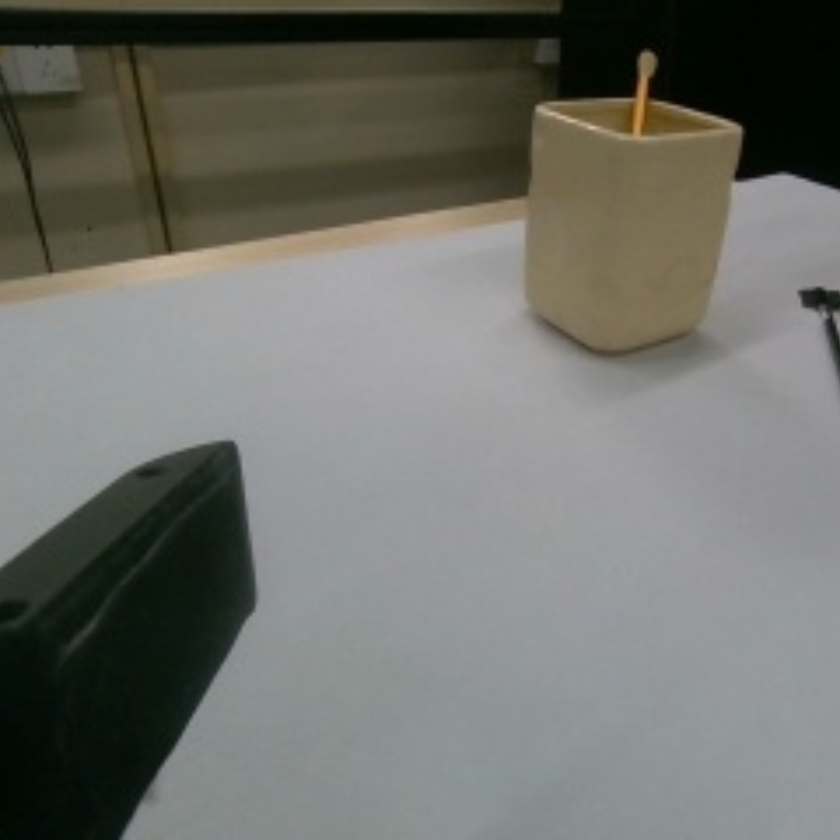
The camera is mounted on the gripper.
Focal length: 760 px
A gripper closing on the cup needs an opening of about 98 millimeters.
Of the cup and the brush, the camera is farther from the brush.
